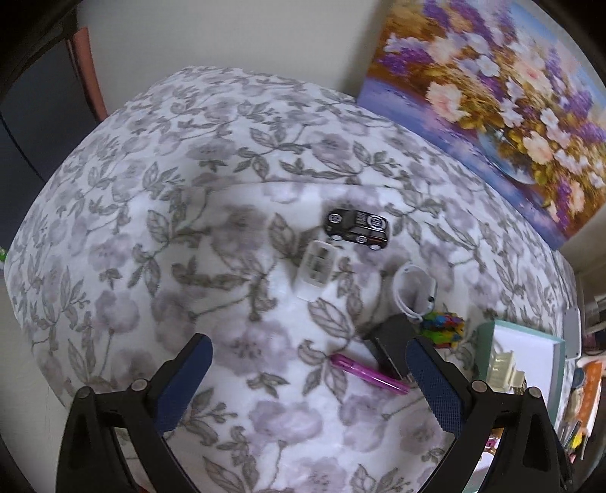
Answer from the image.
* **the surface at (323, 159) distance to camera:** 28.8 centimeters
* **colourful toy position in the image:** (443, 328)
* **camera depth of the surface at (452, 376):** 7.0 centimeters
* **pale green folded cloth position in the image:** Not found
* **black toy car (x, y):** (357, 230)
